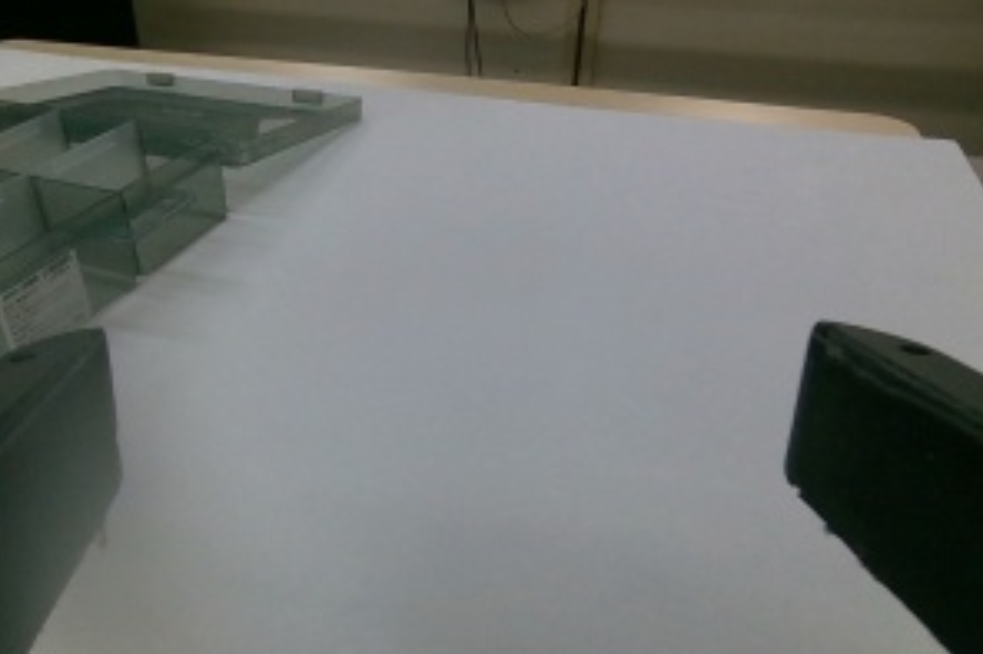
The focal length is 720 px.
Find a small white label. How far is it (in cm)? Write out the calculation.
Position in the image: (44, 307)
Edge pixels: (1, 322), (81, 282)
Size in pixels = sqrt((81 - 1)**2 + (322 - 282)**2) = 89 px
Physical size ~ 3.1 cm
Depth = focal length * physical size / size in pixels = 720 * 3.1 / 89 = 25.1 cm
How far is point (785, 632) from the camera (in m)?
0.161
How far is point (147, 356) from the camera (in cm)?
25.1
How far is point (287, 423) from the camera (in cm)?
22.2
